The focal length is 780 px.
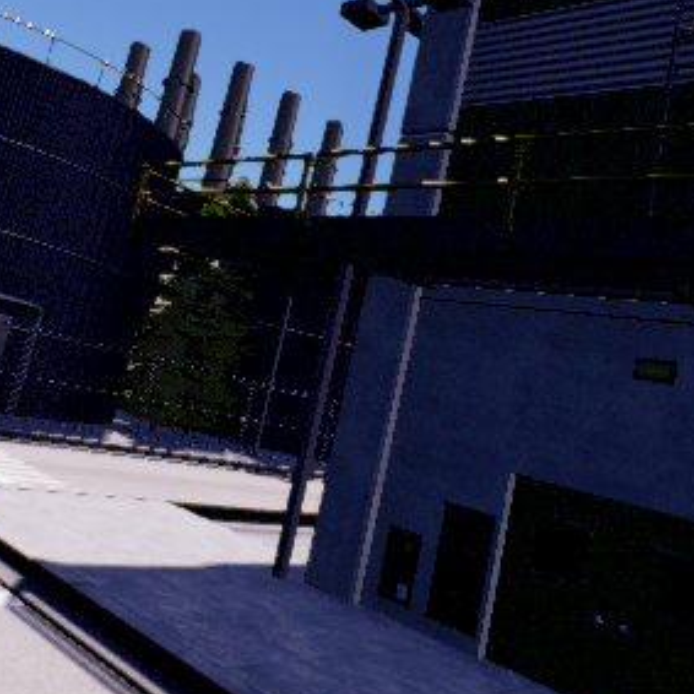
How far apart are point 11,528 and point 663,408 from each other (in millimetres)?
8920

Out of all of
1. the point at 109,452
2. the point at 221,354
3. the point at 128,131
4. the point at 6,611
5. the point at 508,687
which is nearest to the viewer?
the point at 6,611

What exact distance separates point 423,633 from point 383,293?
4.98m

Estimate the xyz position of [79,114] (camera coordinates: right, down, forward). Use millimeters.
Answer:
(-9869, -8598, 27265)

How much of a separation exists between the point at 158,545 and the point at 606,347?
734 centimetres

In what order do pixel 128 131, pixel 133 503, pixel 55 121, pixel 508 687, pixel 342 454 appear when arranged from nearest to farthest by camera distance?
pixel 508 687
pixel 342 454
pixel 133 503
pixel 55 121
pixel 128 131

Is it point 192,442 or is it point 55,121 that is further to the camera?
point 192,442

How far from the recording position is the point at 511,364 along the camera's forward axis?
11370mm

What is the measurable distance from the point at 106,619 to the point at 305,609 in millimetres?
3117

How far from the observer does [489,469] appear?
11296mm

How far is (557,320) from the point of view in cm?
1106

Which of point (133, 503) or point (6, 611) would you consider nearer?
point (6, 611)

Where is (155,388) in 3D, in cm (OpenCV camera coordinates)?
(-825, 164, 3316)

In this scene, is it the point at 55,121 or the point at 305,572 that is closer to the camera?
the point at 305,572

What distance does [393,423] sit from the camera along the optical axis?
12.4 meters

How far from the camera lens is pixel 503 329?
1154 cm

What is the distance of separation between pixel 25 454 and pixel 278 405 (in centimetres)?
2073

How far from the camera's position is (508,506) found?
11166 millimetres

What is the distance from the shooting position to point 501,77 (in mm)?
12356

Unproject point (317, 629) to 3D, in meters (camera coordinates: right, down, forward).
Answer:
(-0.43, 3.47, 10.34)

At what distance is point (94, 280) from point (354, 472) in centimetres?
1988

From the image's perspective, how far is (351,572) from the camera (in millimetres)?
12135

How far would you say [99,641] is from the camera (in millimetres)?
8465
